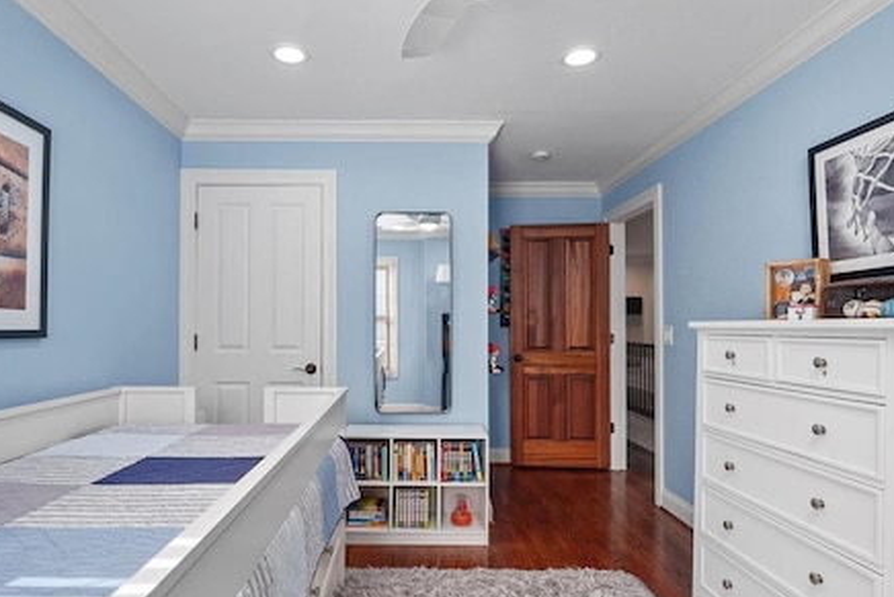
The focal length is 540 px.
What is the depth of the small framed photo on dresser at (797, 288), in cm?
205.3
